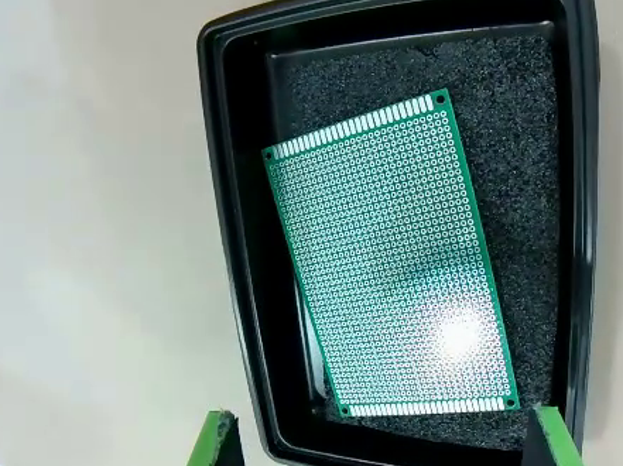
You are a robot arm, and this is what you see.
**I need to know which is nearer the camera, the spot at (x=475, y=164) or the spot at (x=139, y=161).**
The spot at (x=475, y=164)

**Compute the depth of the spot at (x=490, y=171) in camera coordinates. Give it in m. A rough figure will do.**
About 0.17 metres

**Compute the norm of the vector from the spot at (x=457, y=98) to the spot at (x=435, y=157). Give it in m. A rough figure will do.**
About 0.02 metres

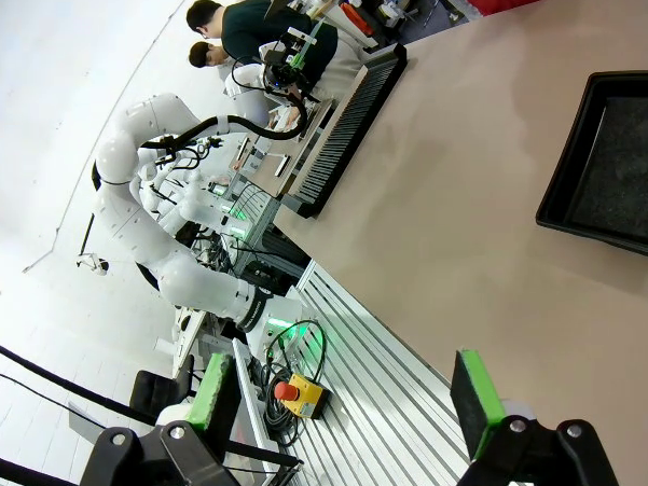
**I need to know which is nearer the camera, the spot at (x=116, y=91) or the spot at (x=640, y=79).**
The spot at (x=640, y=79)

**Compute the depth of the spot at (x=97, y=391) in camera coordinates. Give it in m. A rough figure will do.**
About 2.97 metres

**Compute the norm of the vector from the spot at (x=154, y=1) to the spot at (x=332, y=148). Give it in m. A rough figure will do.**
About 4.81 metres

